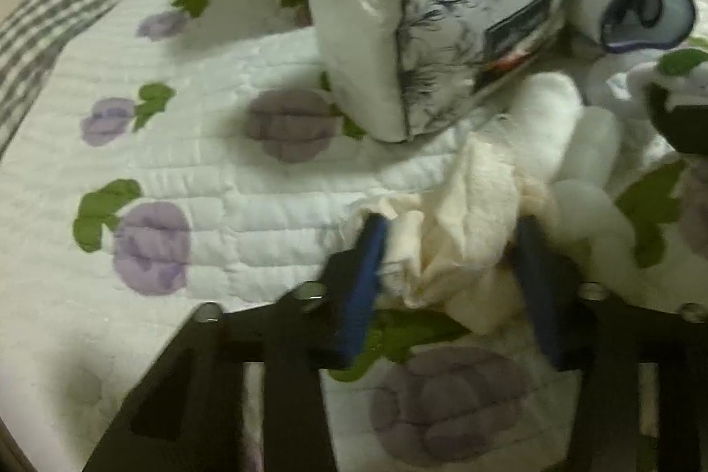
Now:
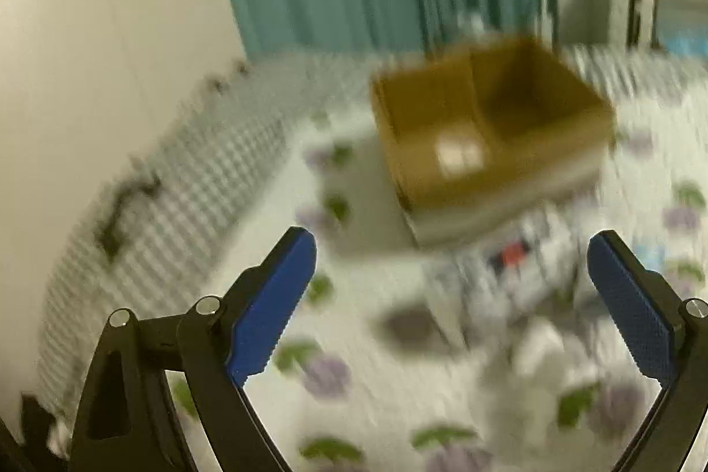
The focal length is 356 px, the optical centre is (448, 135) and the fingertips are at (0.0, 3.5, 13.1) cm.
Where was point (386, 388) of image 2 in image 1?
[256, 240]
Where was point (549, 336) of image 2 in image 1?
[569, 92]
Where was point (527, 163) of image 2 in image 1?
out of view
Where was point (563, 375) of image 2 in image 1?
[609, 160]
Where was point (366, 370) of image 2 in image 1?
[217, 211]
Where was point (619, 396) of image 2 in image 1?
out of view
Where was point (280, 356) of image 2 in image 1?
[83, 224]
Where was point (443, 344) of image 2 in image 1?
[355, 143]
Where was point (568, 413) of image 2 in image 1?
[644, 234]
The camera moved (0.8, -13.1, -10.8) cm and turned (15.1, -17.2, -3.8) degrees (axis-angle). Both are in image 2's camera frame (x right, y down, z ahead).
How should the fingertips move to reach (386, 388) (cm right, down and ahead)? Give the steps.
In image 1: (256, 240)
Lens distortion: too large to triangulate
Depth by eye ≈ 22.8 cm
Right of the camera ≈ -5.0 cm
Down from the camera ≈ 20.2 cm
Offset = (right, down, depth) - fingertips = (-5.0, 20.2, 22.8) - (0.0, 3.5, 13.1) = (-5.0, 16.7, 9.7) cm
Between the fingers? no
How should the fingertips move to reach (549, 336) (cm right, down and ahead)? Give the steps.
In image 1: (569, 92)
Lens distortion: too large to triangulate
Depth by eye ≈ 22.4 cm
Right of the camera ≈ 7.4 cm
Down from the camera ≈ 14.8 cm
Offset = (right, down, depth) - fingertips = (7.4, 14.8, 22.4) - (0.0, 3.5, 13.1) = (7.4, 11.3, 9.3) cm
Between the fingers? no
